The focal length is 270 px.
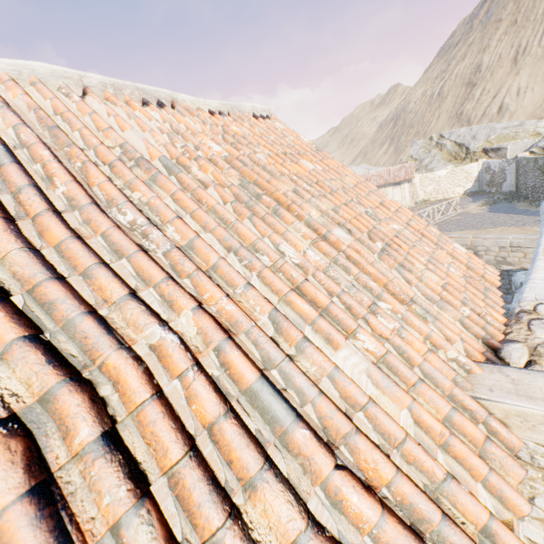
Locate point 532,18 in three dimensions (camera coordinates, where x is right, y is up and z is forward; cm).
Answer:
(4669, 4547, 4875)

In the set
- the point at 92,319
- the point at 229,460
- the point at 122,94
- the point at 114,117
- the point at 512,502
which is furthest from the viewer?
the point at 122,94

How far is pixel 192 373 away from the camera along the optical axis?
42.8 inches

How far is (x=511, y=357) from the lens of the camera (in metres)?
2.14

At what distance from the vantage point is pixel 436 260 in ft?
10.3

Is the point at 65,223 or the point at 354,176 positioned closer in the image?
the point at 65,223

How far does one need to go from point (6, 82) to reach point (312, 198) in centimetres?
261

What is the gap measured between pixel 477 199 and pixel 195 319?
103 feet

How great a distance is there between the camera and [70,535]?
70 centimetres

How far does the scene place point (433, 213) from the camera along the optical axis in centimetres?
2336

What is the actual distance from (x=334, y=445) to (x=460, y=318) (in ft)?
5.97

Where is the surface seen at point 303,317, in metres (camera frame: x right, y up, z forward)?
(0.18, -0.27, 1.62)

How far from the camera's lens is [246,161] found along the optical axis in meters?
2.87

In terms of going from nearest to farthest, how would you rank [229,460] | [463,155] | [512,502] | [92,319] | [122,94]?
[229,460], [92,319], [512,502], [122,94], [463,155]

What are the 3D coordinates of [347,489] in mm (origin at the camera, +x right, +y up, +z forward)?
(283, -816, 1021)

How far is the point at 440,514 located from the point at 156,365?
52.2 inches

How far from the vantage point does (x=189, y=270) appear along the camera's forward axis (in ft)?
4.93

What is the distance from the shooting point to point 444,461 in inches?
53.6

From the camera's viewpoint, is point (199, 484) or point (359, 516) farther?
point (359, 516)

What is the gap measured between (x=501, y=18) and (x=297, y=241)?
290ft

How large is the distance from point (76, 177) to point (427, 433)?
8.16ft

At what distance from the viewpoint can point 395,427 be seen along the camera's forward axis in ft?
4.37

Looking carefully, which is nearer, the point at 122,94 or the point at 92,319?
the point at 92,319
